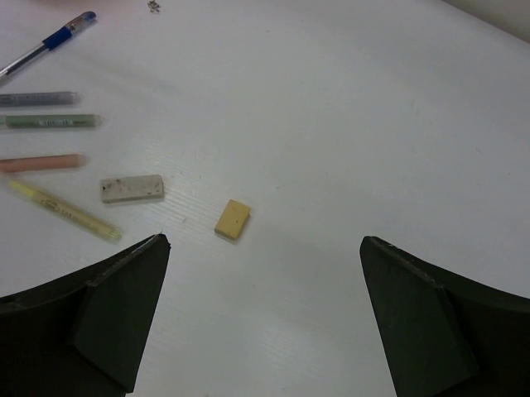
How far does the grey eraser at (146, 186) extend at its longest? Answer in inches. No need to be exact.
I make the grey eraser at (146, 186) about 2 in.
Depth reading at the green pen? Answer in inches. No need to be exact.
It's 12 in away.
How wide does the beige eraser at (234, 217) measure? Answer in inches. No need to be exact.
That'd be about 1 in.
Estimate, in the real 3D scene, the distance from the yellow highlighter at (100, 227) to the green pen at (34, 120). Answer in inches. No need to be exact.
I get 5 in.
